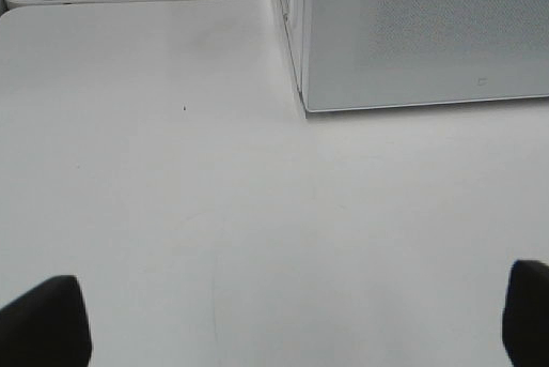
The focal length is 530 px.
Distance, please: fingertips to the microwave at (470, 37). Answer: 43.2 centimeters
